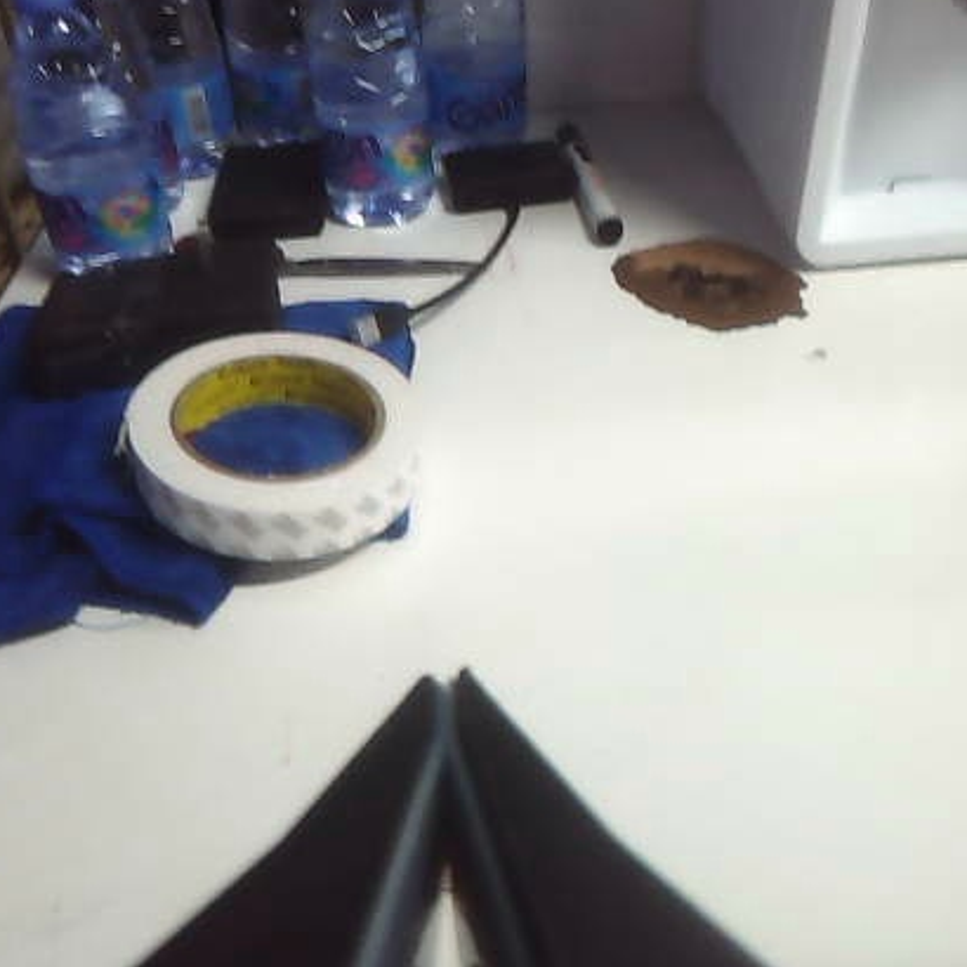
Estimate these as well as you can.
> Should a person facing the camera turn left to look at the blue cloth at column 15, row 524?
no
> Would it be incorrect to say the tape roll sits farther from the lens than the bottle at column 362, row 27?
yes
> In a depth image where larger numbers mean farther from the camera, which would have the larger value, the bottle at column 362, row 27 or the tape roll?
the bottle
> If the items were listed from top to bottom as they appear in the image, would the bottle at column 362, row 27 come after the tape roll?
no
